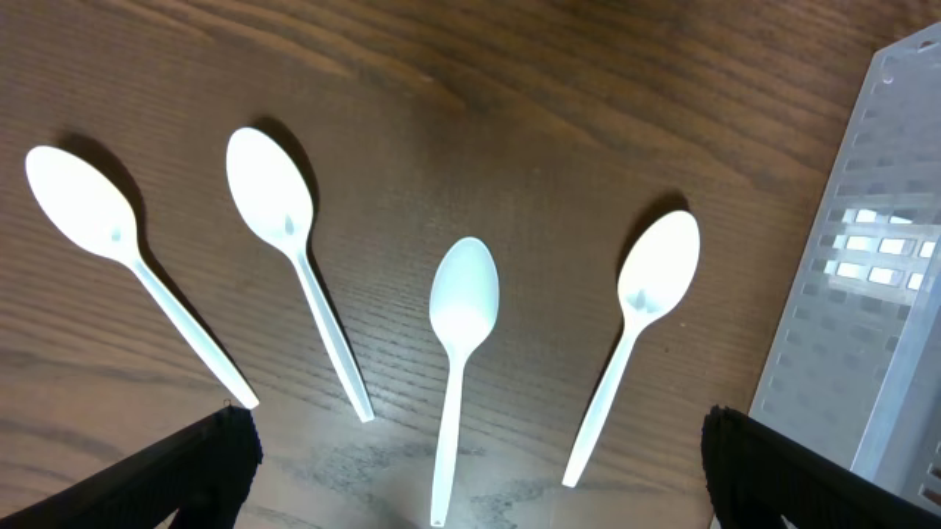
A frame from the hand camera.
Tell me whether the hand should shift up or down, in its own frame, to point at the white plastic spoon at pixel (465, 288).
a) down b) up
a
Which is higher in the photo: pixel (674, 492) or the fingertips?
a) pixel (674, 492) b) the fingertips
b
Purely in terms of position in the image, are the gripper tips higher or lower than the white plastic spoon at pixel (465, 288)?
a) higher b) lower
b
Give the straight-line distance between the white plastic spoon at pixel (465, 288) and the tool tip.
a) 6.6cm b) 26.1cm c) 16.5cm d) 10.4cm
c
